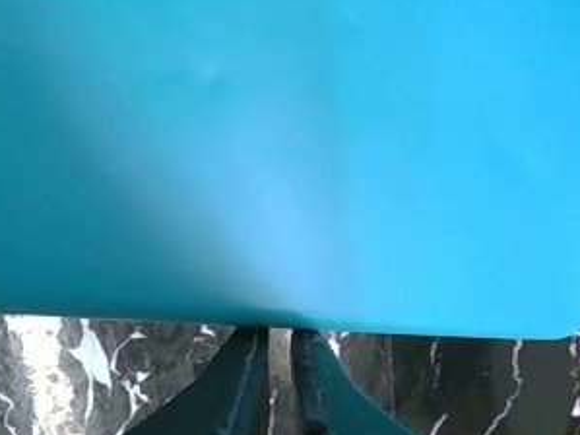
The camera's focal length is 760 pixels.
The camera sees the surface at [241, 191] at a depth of 13 centimeters.
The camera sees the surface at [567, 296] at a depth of 17 centimeters.
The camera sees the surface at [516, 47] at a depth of 15 centimeters.
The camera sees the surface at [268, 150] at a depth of 13 centimeters.
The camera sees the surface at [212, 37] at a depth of 13 centimeters.
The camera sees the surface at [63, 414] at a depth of 19 centimeters.
